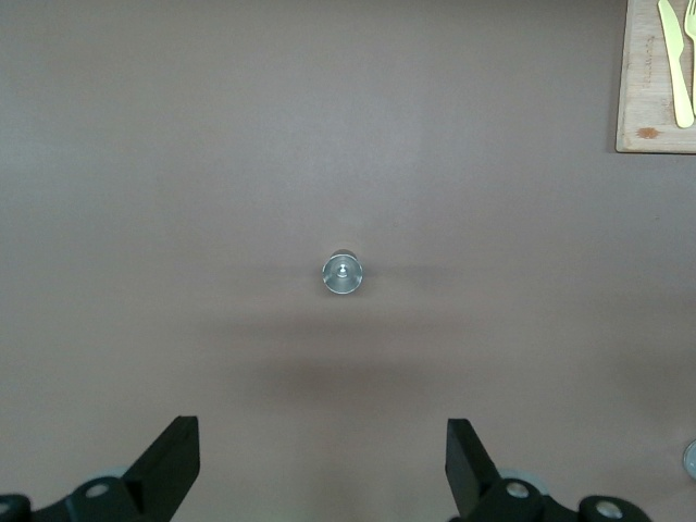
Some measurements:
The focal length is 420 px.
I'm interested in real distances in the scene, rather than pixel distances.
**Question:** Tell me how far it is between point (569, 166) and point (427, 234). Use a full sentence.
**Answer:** The straight-line distance between point (569, 166) and point (427, 234) is 22.3 cm.

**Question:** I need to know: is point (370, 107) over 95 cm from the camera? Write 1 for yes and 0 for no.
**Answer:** 0

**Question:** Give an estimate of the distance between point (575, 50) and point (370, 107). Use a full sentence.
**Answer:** A straight line from point (575, 50) to point (370, 107) would be 29.4 cm long.

